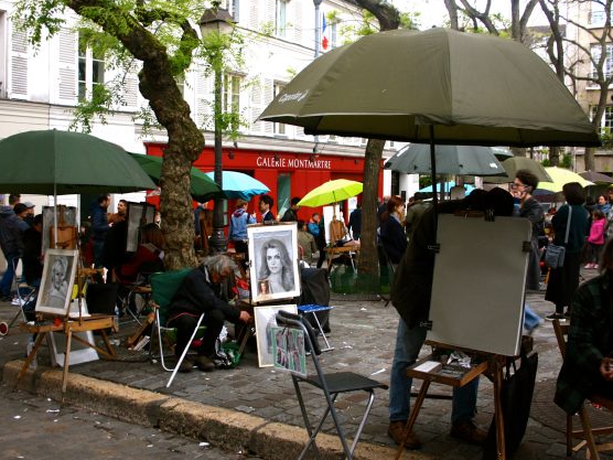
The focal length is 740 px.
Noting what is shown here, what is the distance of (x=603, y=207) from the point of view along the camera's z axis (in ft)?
64.1

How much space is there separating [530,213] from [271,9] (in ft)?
64.3

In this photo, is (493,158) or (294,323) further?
(493,158)

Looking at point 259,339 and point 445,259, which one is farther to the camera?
point 259,339

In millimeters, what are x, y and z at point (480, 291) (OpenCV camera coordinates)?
(1016, 361, 4361)

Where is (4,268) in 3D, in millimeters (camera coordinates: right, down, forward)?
(-7089, 906, 17426)

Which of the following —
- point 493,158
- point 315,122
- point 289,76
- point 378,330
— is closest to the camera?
point 315,122

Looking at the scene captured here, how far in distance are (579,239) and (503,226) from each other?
18.1ft

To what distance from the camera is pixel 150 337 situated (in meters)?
7.89

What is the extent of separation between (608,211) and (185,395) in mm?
15588

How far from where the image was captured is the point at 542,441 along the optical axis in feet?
15.9

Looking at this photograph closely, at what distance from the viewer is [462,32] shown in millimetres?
4193

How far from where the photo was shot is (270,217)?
47.8 ft

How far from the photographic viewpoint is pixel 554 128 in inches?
151

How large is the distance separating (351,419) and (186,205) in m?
4.57

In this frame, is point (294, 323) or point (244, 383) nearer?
point (294, 323)

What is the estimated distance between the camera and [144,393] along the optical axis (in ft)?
20.6

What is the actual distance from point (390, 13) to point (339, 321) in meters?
5.22

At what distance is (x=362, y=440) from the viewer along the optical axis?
4.93m

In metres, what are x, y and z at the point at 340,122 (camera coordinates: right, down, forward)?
(0.24, -0.77, 5.31)

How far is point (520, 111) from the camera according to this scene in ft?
12.4

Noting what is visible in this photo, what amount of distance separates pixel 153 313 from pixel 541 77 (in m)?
4.69

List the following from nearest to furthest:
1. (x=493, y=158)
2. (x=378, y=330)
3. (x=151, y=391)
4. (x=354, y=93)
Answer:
(x=354, y=93)
(x=151, y=391)
(x=378, y=330)
(x=493, y=158)
